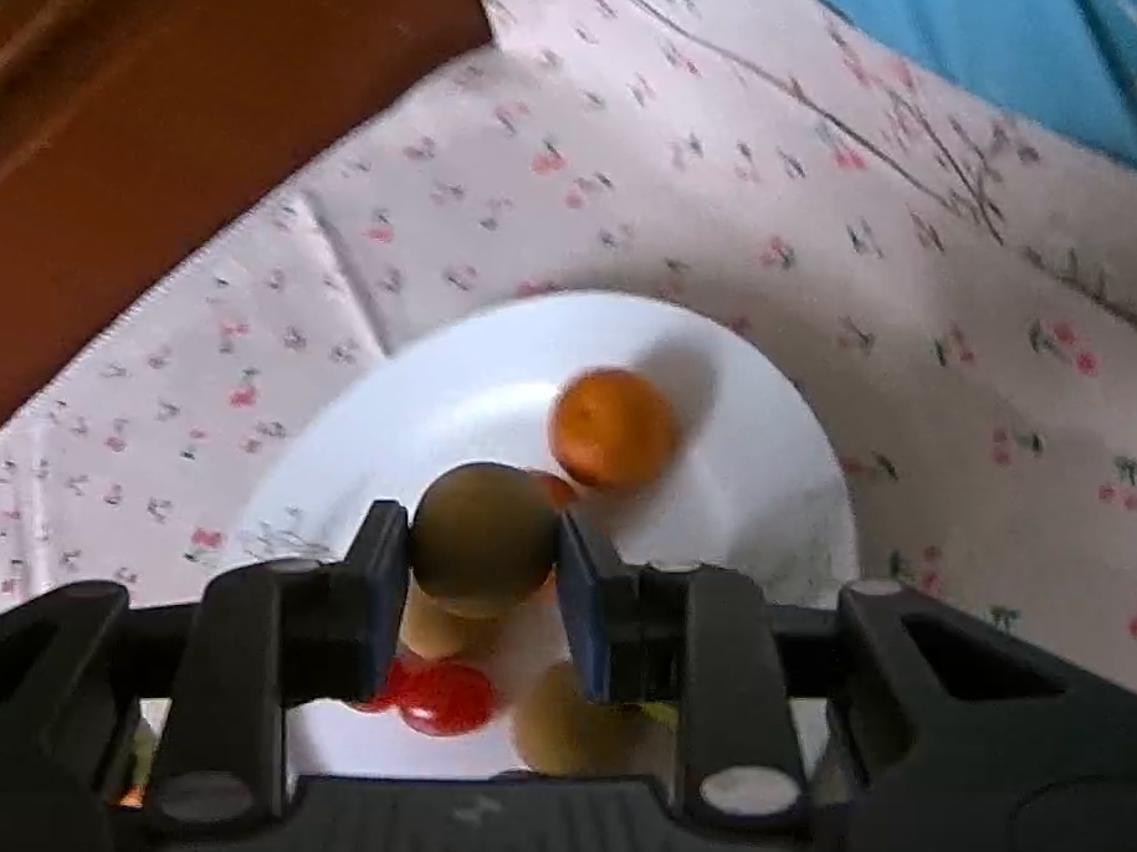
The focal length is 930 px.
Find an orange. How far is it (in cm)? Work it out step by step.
Position in the image: (615, 434)
Endpoints: (548, 428), (676, 428)
Apparent size = 676 - 548 = 128 px
True size ≈ 3.4 cm
Distance from the camera = focal length * true size / apparent size = 930 * 3.4 / 128 = 24.7 cm
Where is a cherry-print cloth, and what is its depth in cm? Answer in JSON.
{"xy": [1106, 416], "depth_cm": 17.9}
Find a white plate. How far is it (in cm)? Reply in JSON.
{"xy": [753, 494], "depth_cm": 22.3}
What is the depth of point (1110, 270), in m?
0.16
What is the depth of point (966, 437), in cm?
20.8
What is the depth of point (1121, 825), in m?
0.04
